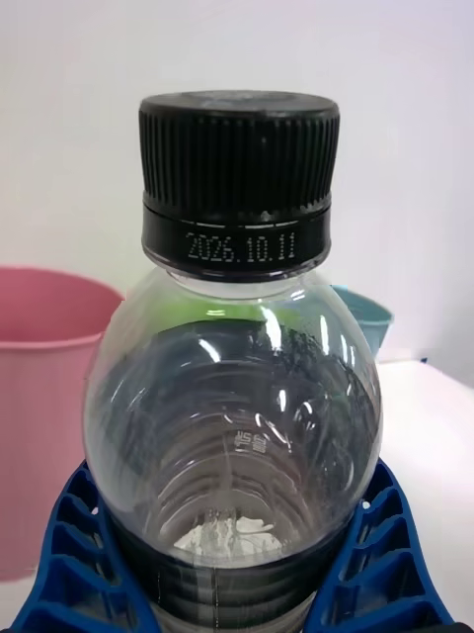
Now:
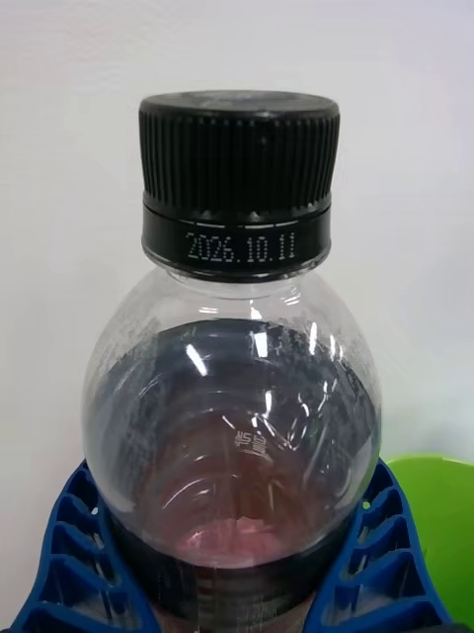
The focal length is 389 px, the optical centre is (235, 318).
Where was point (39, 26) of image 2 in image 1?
out of view
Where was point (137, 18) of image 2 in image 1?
out of view
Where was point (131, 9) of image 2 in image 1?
out of view
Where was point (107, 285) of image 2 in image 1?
out of view
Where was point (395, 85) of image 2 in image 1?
[216, 27]
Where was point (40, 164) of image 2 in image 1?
out of view
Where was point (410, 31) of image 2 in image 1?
out of view
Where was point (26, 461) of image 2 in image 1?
out of view
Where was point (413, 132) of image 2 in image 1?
[228, 63]
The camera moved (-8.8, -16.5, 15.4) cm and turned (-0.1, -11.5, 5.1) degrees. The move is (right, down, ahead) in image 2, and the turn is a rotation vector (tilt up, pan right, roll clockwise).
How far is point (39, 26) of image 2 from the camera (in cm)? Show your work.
Same point in image 1: out of view, so can't triangulate
Depth: about 23.8 cm
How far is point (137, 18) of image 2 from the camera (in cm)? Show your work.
Same point in image 1: out of view, so can't triangulate
Depth: about 25.0 cm
